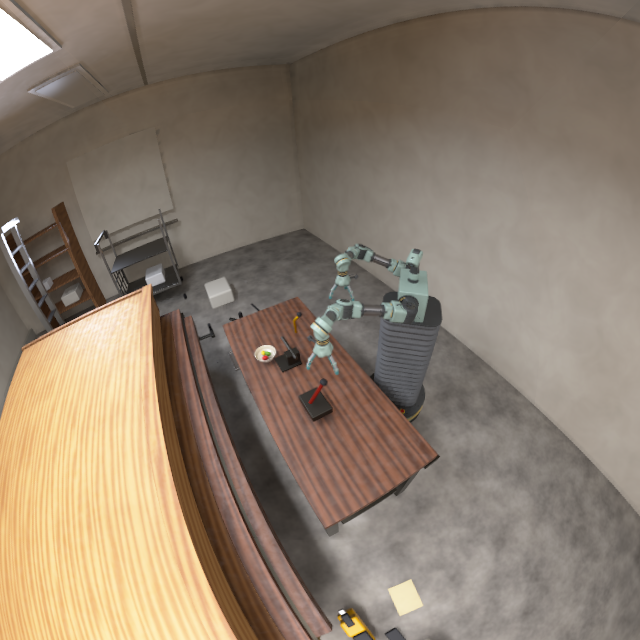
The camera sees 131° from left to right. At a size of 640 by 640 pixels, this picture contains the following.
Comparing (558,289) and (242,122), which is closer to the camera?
(558,289)

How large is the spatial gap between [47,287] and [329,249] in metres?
5.181

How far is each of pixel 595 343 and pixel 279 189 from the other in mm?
5430

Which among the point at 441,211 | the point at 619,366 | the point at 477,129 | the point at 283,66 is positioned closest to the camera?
the point at 619,366

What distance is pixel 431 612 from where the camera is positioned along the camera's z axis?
41.53 inches

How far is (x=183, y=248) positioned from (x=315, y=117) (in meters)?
3.326

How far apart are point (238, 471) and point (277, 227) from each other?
4982 millimetres

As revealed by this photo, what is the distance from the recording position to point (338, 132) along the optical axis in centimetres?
346.0

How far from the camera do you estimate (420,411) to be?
7.880 ft

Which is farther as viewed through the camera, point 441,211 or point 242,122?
point 242,122

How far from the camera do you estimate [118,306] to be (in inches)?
83.02

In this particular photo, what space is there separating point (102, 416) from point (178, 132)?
14.608 ft

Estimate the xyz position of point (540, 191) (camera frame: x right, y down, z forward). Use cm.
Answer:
(172.1, -100.3, 155.0)

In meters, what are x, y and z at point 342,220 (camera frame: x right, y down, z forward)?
(0.368, -1.627, 4.384)

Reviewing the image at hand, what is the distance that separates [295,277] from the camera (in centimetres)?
429.4

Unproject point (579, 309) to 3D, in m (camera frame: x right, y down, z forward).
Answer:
(2.089, -0.085, 1.574)

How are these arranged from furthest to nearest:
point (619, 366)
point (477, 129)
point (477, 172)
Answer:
point (477, 172), point (477, 129), point (619, 366)

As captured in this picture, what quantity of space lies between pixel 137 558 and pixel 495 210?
3.320 m

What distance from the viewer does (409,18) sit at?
150.8 centimetres

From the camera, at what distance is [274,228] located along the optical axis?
18.047 feet

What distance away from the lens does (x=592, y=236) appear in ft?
4.223

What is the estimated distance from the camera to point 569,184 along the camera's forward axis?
129.8cm

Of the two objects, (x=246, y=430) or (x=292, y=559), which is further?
(x=246, y=430)
